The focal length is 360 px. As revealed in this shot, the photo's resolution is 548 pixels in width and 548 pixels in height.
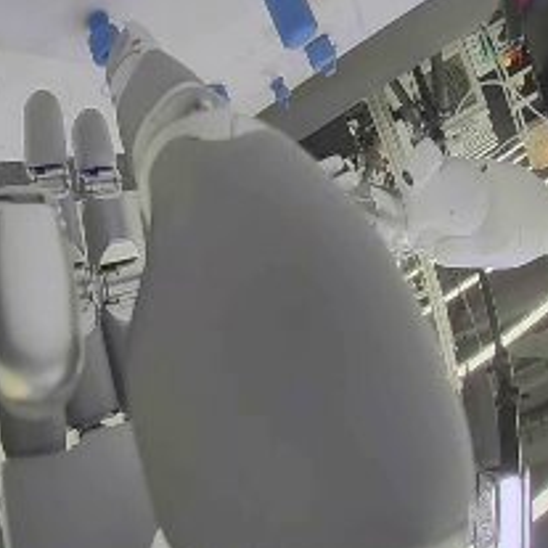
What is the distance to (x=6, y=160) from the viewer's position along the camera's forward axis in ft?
0.636

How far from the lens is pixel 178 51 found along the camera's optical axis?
188 mm

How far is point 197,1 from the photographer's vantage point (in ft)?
0.501

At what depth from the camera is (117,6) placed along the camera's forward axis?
12.6 cm

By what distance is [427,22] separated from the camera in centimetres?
41.9

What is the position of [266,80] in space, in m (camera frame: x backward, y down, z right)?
(-0.319, -0.146, -0.003)

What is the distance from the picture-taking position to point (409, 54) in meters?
0.529

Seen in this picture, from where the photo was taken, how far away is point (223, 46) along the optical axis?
214mm

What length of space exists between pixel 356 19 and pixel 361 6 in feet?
0.065

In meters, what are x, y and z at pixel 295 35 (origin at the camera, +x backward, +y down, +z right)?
(-0.128, -0.074, 0.011)

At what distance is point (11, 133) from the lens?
6.68 inches

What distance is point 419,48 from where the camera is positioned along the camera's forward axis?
1.762ft

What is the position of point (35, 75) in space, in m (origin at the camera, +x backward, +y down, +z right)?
(-0.135, -0.077, -0.114)
